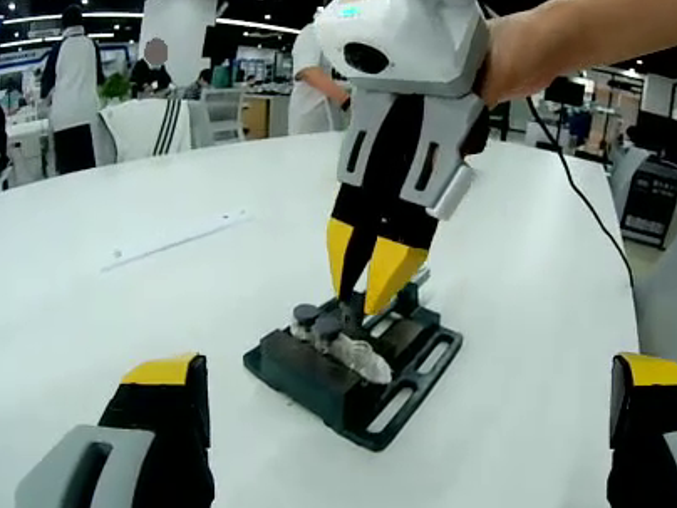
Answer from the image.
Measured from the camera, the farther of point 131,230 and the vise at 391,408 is point 131,230.
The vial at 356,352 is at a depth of 23.9 centimeters.
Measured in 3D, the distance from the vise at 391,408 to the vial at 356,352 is 5.7 centimeters.
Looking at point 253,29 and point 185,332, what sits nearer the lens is point 185,332.
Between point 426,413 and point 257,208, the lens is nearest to point 426,413.
